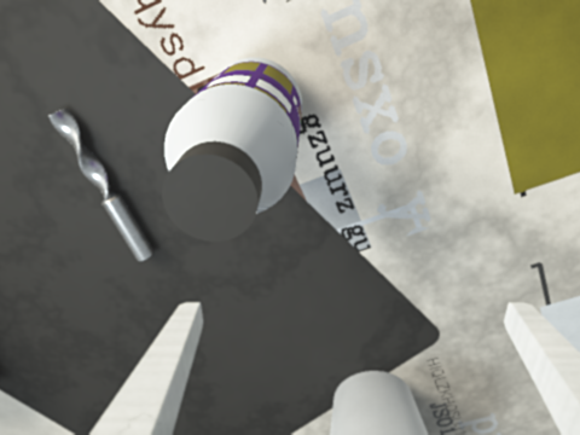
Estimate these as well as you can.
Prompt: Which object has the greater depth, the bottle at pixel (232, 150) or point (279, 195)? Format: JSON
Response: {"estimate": "point (279, 195)"}

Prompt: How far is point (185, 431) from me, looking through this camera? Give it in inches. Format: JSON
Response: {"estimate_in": 15.1}

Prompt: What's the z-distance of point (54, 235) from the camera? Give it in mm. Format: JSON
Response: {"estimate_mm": 302}

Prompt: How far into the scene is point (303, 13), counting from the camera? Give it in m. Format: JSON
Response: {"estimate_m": 0.234}

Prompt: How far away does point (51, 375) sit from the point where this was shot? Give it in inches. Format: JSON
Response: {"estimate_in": 14.2}

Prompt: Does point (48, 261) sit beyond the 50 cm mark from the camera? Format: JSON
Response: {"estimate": false}

